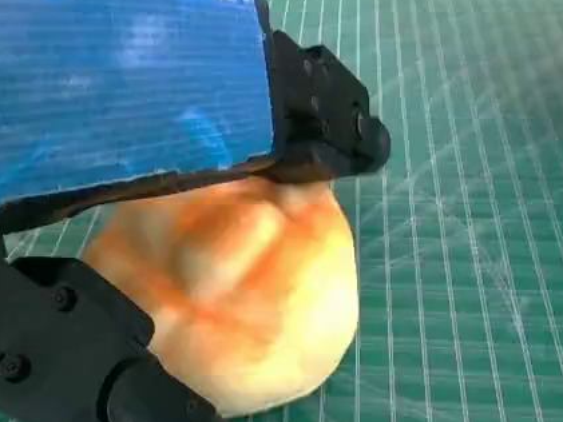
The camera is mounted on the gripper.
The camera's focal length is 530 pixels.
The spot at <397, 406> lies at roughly 13.7 centimeters from the camera.
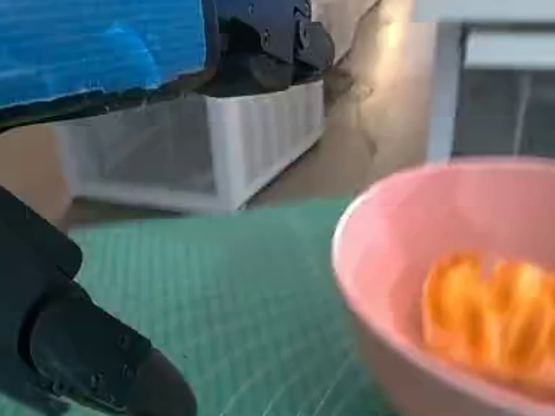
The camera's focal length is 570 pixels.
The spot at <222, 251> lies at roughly 45.4 centimeters from the camera.
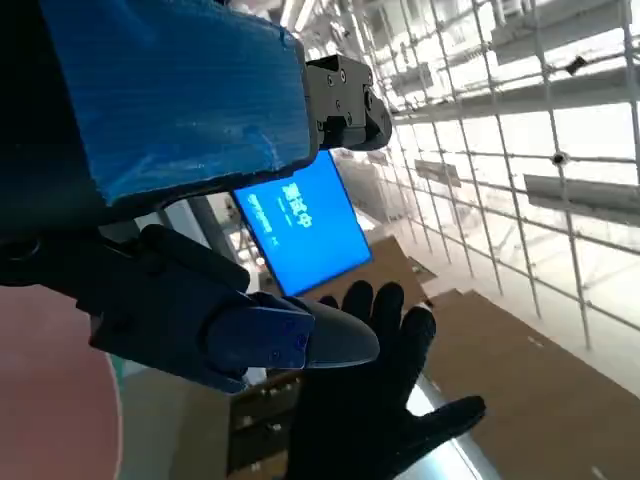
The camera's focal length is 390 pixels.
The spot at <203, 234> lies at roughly 112.4 centimeters from the camera.
